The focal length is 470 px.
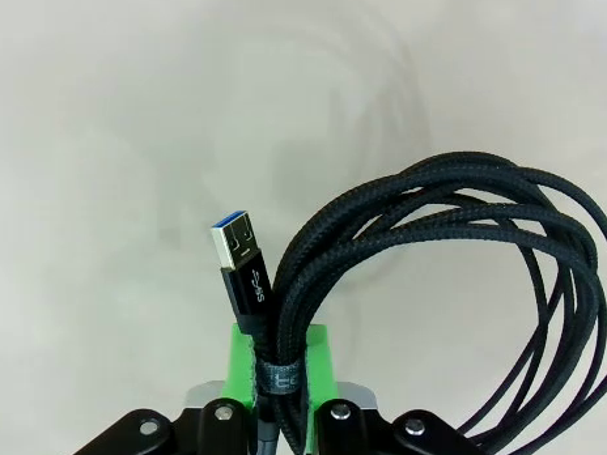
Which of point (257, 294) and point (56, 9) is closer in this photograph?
point (257, 294)

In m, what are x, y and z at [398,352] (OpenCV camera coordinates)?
(0.054, 0.070, 0.259)

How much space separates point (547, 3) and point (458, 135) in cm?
9.9

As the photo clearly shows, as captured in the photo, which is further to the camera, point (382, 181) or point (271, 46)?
point (271, 46)

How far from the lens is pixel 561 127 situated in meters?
0.238

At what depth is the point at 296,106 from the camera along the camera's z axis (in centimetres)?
22.7

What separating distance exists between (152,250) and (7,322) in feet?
0.352

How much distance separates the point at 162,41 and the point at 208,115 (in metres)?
0.045

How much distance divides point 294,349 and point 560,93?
0.696 feet

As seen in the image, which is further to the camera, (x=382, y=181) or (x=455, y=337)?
(x=455, y=337)

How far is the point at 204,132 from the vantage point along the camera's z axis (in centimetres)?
22.6

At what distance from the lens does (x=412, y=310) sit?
254mm

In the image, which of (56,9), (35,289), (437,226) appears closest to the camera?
(437,226)

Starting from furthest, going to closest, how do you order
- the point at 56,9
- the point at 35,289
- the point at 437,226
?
the point at 35,289 → the point at 56,9 → the point at 437,226

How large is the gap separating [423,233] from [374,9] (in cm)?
15.1

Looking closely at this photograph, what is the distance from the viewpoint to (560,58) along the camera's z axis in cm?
23.0

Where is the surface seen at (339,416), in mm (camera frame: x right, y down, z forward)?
(9, 43, 101)

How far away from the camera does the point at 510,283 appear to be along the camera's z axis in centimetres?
25.5

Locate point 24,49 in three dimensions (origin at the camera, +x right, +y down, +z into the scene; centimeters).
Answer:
(-14.7, -9.6, 20.9)

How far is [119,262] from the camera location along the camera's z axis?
23.7cm

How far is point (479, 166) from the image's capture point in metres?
0.123

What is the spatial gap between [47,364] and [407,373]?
0.702 ft

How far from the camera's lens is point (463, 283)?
25.3cm
